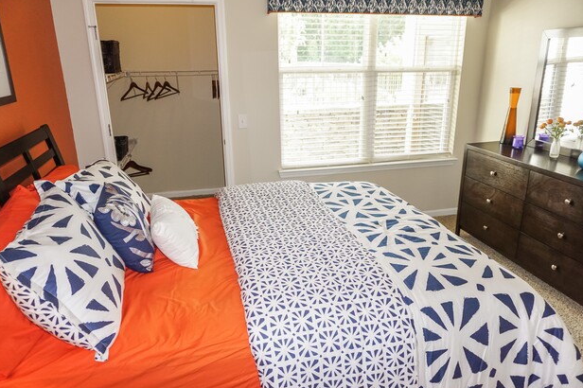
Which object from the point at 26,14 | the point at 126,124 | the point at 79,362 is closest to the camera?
the point at 79,362

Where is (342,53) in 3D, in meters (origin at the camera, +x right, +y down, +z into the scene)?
(0.45, -1.25, 3.56)

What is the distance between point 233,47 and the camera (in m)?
3.29

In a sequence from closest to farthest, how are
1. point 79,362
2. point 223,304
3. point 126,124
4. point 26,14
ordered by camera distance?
1. point 79,362
2. point 223,304
3. point 26,14
4. point 126,124

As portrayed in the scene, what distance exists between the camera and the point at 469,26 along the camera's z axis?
12.1 ft

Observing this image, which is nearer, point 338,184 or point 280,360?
point 280,360

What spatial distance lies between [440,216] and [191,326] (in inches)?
136

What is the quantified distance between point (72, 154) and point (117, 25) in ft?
6.28

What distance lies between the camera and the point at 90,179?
191 centimetres

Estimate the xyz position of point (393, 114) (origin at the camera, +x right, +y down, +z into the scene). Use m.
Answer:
(0.98, -0.76, 3.85)

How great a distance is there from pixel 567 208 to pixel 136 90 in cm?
426

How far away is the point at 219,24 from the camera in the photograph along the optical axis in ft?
10.5

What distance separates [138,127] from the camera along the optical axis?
4.69m

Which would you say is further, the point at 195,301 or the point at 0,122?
the point at 0,122

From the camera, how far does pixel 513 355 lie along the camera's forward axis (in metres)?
1.54

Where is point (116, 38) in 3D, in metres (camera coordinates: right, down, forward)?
(-1.91, -1.70, 4.37)

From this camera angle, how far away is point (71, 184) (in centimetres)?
181

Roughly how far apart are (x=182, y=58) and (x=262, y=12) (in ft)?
5.43

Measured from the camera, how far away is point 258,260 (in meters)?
1.75

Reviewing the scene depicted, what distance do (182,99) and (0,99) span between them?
2.74 m

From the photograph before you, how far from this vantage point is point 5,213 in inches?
60.0

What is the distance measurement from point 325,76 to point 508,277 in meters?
2.46

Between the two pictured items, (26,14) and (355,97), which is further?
(355,97)
